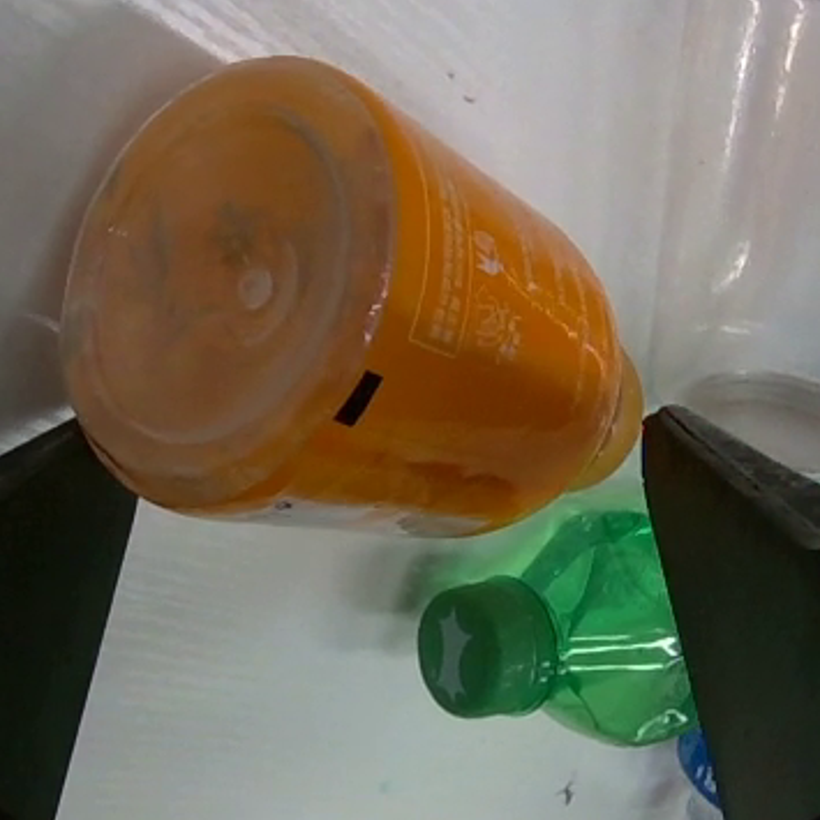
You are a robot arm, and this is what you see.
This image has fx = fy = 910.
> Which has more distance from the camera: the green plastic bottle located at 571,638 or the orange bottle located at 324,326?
The green plastic bottle
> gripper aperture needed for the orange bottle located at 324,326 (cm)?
6 cm
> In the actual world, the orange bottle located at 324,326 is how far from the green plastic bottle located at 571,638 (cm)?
15 cm
